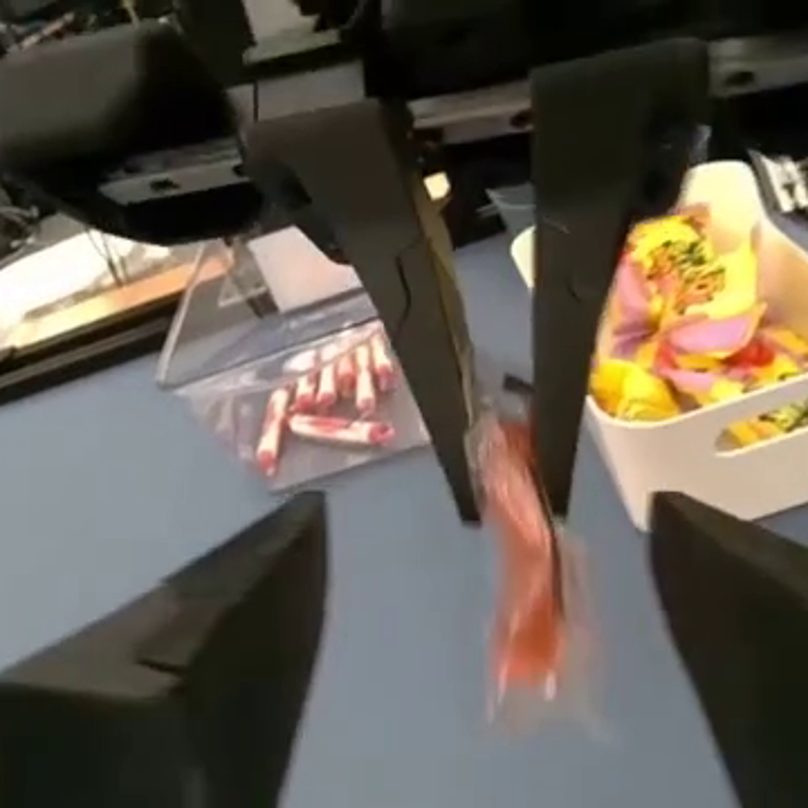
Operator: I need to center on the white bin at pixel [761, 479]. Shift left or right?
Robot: Right.
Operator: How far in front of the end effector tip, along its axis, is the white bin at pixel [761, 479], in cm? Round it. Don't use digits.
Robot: Eighteen centimetres.
